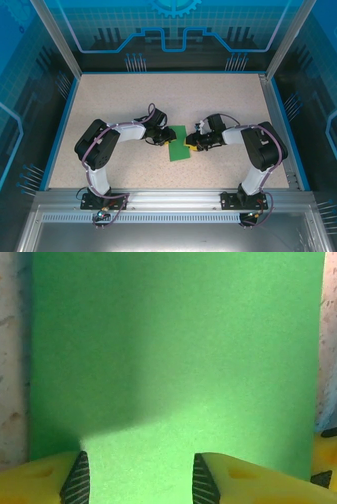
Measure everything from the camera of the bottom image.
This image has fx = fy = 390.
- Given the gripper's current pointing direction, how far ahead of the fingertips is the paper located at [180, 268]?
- 19mm
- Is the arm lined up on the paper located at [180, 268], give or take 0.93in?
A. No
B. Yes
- A. No
